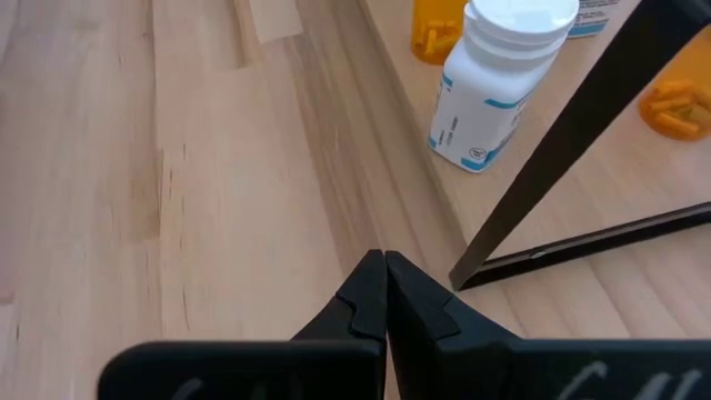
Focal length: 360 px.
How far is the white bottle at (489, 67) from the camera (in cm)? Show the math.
Physical size: about 3.6 cm
Opposite edges: (455, 48), (532, 91)
Size in pixels = sqrt((532 - 455)^2 + (91 - 48)^2) = 88 px
Depth = focal length * physical size / size in pixels = 360 * 3.6 / 88 = 14.7 cm
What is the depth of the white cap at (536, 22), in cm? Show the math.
Physical size: about 3.4 cm
Opposite edges: (477, 22), (573, 22)
Size in pixels = 573 - 477 = 96 px
Depth = focal length * physical size / size in pixels = 360 * 3.4 / 96 = 12.8 cm
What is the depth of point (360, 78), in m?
0.295
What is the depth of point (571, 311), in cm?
20.5
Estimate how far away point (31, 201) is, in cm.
25.9
